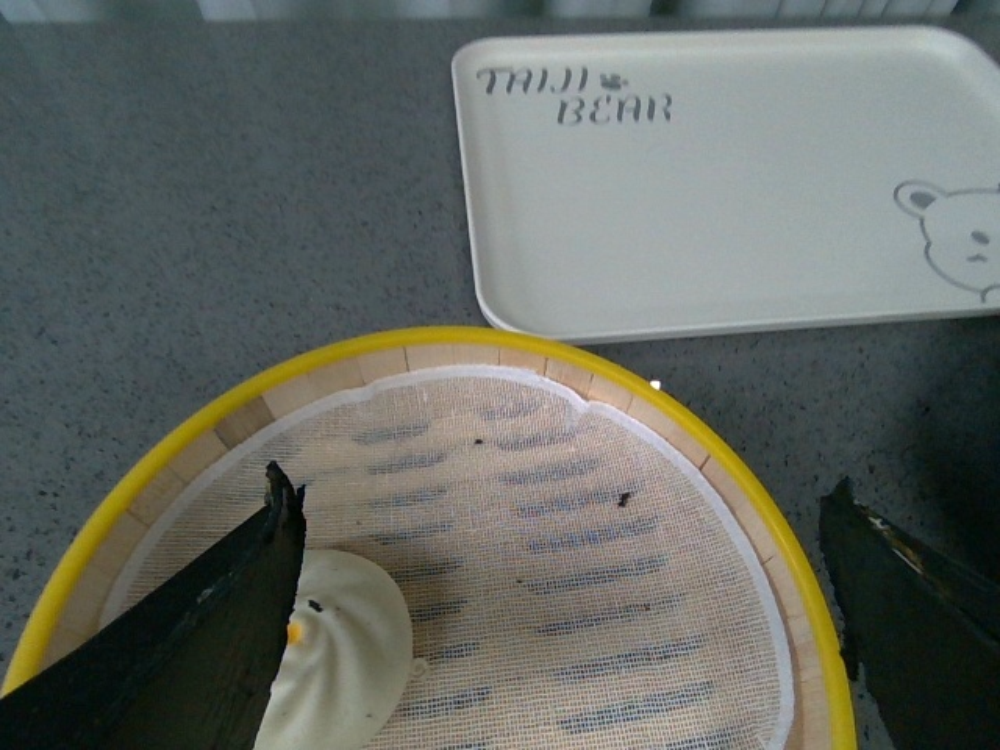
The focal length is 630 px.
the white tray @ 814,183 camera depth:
37.4 cm
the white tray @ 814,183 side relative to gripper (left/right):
right
